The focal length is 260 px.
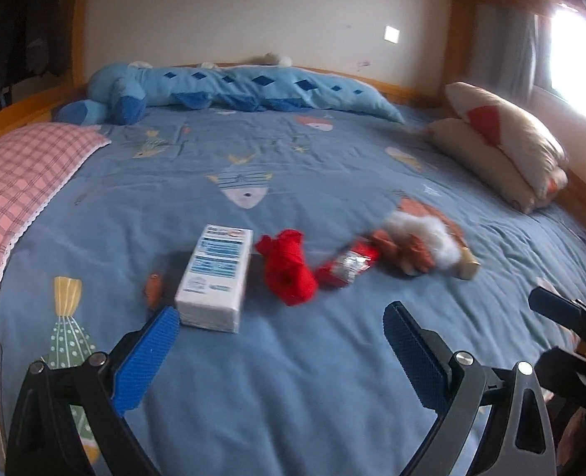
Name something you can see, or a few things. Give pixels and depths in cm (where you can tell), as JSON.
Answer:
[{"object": "pink checked pillow", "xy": [2, 202]}, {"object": "small tan block", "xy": [467, 266], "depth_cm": 28.9}, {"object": "crumpled red cloth", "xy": [289, 272], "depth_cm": 22.3}, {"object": "long blue plush toy", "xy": [238, 94], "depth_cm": 85.1}]

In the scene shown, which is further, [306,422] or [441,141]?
[441,141]

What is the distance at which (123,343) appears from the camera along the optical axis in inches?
2.82

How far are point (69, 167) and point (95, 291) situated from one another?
368mm

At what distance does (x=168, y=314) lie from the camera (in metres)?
0.10

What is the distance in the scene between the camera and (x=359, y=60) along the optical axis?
41.15 inches

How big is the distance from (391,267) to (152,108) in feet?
3.21

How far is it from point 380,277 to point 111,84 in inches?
39.62

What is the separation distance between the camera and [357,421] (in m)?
0.16

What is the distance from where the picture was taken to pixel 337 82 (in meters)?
0.93

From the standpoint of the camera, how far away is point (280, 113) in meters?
0.88

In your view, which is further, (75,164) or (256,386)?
(75,164)

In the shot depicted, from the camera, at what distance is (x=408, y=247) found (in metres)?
0.29

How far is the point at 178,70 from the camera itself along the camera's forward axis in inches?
30.11

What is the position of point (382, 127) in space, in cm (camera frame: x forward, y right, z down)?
(94.5, 37.6, -45.6)

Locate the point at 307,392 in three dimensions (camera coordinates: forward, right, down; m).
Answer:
(0.181, 0.013, 0.126)

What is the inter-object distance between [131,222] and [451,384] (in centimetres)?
38.2

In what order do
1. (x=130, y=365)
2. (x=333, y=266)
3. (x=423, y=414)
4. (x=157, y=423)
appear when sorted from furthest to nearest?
(x=333, y=266)
(x=423, y=414)
(x=157, y=423)
(x=130, y=365)
